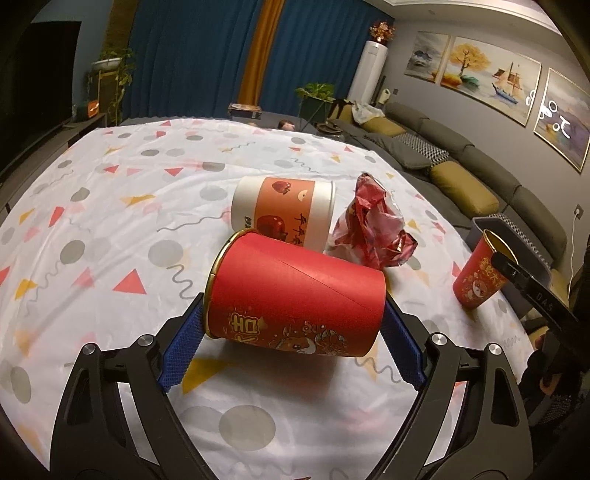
| measured depth of point (236, 205) | 0.6 feet |
| measured depth of point (414, 346) | 0.2 feet |
| measured depth of point (259, 85) | 8.3 feet |
| measured depth of point (315, 121) | 4.0 feet |
